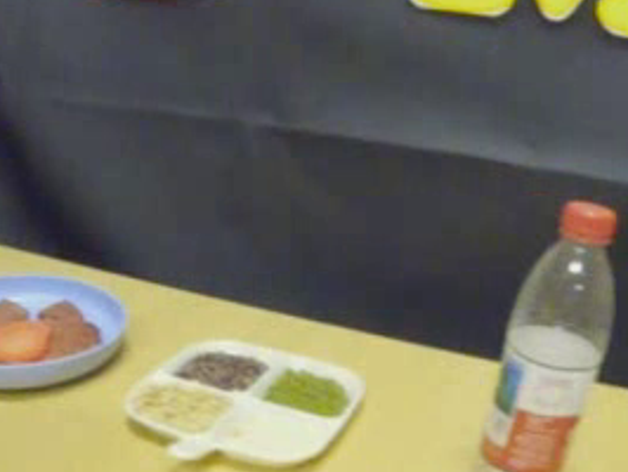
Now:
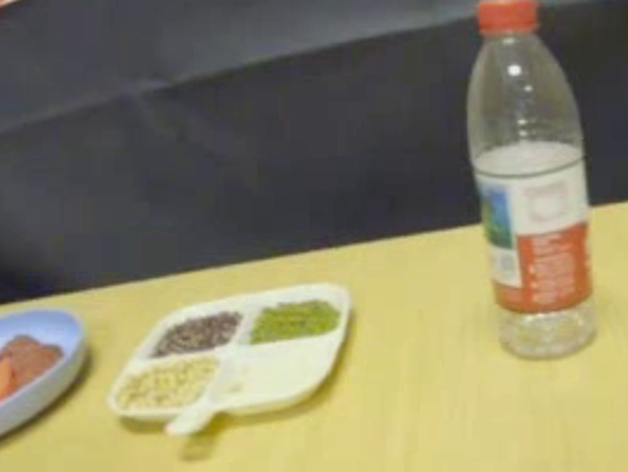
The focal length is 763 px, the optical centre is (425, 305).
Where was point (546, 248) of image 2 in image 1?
[537, 426]
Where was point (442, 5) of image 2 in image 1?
[547, 152]
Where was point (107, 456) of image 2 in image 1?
[106, 447]
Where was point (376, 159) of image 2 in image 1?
[438, 265]
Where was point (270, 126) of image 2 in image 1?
[360, 201]
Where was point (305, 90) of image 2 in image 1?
[405, 182]
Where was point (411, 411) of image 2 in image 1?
out of view
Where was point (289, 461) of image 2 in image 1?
out of view
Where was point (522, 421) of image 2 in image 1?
out of view
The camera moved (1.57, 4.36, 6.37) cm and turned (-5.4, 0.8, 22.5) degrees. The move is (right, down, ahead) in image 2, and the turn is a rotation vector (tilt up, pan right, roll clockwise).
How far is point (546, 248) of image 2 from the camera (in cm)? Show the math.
Match in image 1: (537, 426)
Lens distortion: too large to triangulate
Depth by eye ≈ 41.5 cm
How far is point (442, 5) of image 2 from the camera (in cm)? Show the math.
Match in image 1: (547, 152)
Lens distortion: too large to triangulate
Depth by eye ≈ 69.4 cm
